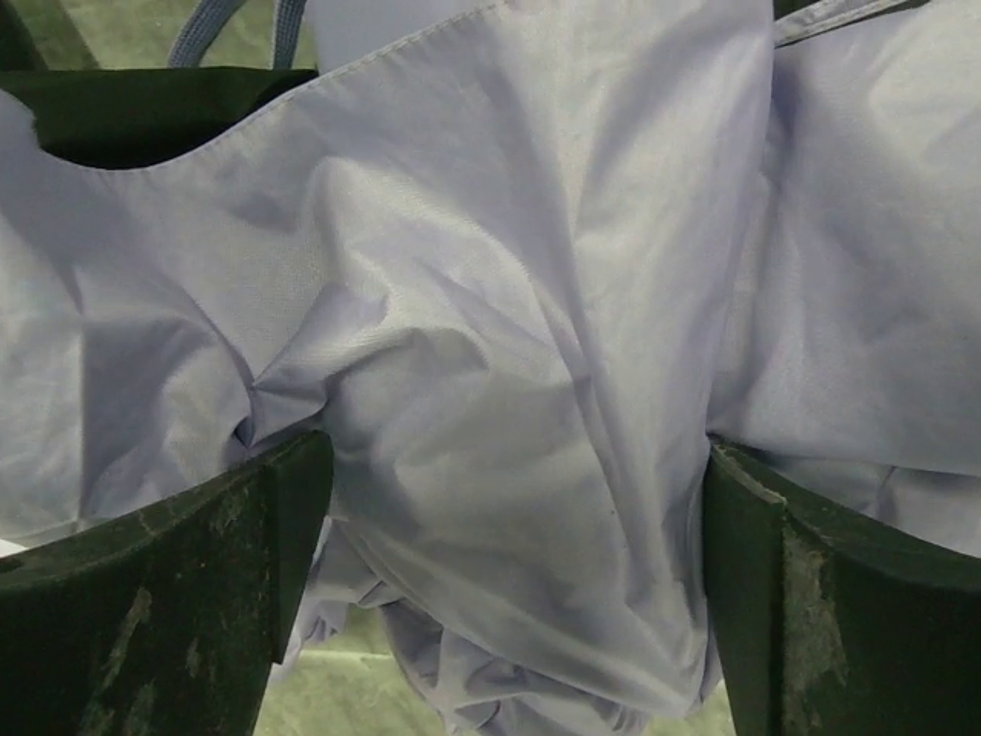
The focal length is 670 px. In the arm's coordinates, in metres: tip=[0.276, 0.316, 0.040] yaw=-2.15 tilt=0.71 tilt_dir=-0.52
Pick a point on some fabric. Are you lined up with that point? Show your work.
Fabric: at (396, 272)
Going straight down, the gripper lands at: (506, 448)
Offset right in the image ≈ -0.018 m
Offset up in the image ≈ 0.040 m
Image right, in the arm's axes = (cos(yaw), sin(yaw)) = (cos(-2.15), sin(-2.15)) = (-0.547, -0.837)
Image up, in the arm's axes = (-sin(yaw), cos(yaw)) = (0.837, -0.547)
Move = offset right × image right + offset up × image up = -0.018 × (-0.547, -0.837) + 0.040 × (0.837, -0.547) = (0.043, -0.007) m
Target = tip + move = (0.276, 0.316) + (0.043, -0.007) = (0.319, 0.309) m
Distance to move = √(0.043² + (-0.007)²) = 0.044 m
Lined up (within 0.02 m)? 0.044 ≥ 0.02, so no
